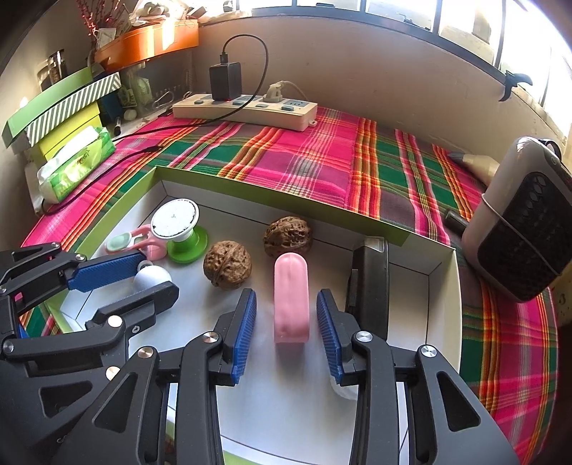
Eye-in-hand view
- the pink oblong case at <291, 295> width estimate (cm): 1.7
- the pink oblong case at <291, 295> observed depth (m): 0.106
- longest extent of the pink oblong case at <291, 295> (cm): 4.8
